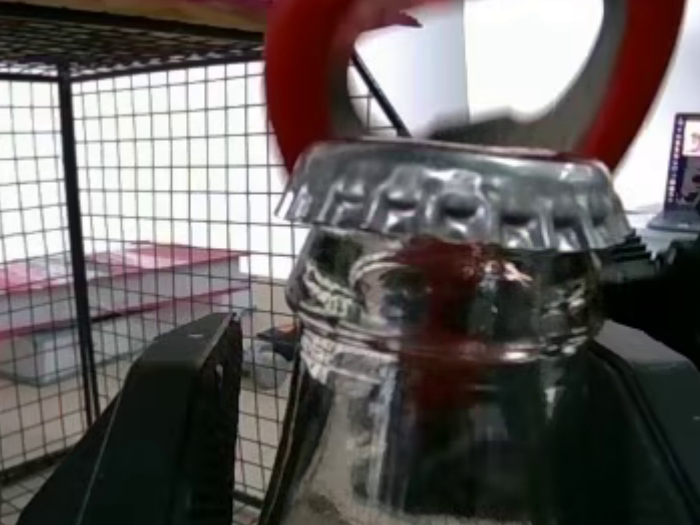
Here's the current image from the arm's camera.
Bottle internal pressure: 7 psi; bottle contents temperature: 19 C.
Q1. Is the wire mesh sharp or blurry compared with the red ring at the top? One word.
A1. Sharp

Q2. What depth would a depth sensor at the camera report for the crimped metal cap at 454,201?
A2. 2.8 inches.

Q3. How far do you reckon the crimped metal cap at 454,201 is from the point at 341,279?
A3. 0.5 inches.

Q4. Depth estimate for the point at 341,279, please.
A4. 3.0 inches.

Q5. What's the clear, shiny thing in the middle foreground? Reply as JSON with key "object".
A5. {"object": "glass bottle"}

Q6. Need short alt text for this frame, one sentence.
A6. A capped glass bottle sits between dark gripper fingers, with a red ring-shaped tool above it and a black wire rack behind.

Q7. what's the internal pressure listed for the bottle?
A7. 7 psi

